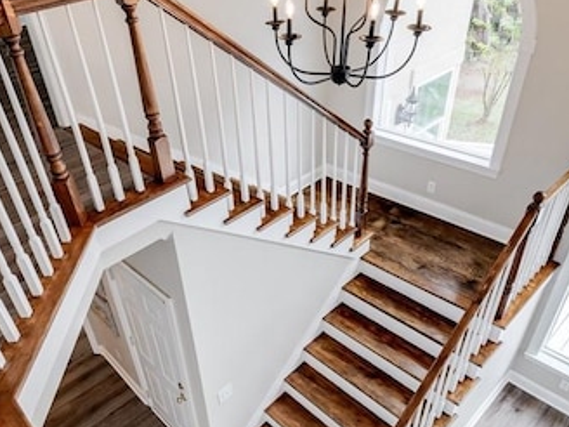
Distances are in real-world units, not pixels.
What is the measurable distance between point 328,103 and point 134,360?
308cm

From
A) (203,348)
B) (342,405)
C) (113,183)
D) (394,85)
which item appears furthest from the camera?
(394,85)

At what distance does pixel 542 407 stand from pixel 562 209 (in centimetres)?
182

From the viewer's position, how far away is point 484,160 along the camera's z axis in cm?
413

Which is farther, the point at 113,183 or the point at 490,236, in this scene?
the point at 490,236

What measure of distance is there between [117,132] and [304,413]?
104 inches

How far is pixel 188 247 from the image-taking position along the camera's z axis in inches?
99.4

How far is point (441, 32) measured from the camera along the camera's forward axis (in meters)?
4.23

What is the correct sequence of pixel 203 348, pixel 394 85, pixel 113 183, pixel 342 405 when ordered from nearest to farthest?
1. pixel 113 183
2. pixel 203 348
3. pixel 342 405
4. pixel 394 85

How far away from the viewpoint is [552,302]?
3891mm

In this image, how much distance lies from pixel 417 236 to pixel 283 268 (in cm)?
156

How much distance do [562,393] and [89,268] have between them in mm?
4014

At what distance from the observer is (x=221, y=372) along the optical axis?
10.3 ft

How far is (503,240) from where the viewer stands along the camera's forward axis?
4.16 metres

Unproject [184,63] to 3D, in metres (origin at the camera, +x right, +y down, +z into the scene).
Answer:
(-0.73, -1.06, 3.39)

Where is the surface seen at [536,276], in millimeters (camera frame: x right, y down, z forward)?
(1883, 501, 3794)

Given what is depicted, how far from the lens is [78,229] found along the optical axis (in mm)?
1903

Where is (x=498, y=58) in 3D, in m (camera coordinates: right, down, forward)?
(1.58, -1.15, 3.87)

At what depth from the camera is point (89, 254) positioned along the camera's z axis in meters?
1.93

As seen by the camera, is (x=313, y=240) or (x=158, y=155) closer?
(x=158, y=155)

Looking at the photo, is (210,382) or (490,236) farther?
(490,236)

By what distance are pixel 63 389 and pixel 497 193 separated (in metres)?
4.26

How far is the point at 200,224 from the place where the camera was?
8.08 feet
